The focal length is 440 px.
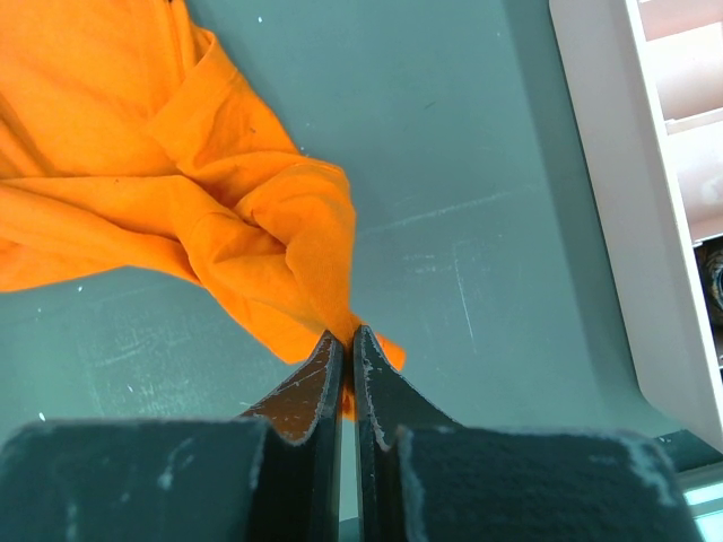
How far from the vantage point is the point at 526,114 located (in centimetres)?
27.7

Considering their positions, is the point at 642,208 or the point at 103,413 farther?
the point at 103,413

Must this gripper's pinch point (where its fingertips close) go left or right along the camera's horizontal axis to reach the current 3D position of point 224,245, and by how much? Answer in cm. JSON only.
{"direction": "left", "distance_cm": 6.5}

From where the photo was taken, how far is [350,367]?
105mm

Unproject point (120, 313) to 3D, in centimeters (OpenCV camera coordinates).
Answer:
(-15.6, 2.5, 28.5)

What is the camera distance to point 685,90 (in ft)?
0.896

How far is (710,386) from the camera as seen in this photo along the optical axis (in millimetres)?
204

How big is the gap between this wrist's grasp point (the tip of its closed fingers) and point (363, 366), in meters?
0.044

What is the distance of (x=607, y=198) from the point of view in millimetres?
261

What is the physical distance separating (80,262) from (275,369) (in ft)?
0.453

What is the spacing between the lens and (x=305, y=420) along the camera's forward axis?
0.245 feet

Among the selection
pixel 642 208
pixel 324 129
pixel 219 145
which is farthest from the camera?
pixel 324 129

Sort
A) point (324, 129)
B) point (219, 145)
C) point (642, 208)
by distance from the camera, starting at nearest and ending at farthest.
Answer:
point (642, 208), point (219, 145), point (324, 129)

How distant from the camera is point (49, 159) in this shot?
27.1cm

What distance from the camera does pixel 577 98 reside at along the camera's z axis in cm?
26.5

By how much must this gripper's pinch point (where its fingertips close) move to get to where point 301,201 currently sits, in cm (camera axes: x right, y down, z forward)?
(-2.6, -5.6, 6.8)

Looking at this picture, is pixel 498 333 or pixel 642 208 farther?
pixel 498 333

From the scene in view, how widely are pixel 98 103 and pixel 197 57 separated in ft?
0.228

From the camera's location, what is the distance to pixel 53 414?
11.37 inches

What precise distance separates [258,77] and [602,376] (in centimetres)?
29.3

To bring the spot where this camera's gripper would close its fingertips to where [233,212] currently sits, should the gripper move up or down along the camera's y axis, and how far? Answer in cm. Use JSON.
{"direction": "up", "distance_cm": 5.3}

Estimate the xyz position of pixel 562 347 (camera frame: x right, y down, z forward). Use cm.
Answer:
(13.0, 4.7, 28.6)

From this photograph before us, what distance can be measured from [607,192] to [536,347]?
104 mm

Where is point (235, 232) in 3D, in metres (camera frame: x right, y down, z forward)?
(-0.064, -0.022, 0.224)

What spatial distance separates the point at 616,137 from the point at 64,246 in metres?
0.315

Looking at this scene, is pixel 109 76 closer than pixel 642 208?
No

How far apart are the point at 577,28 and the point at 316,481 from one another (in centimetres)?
28.1
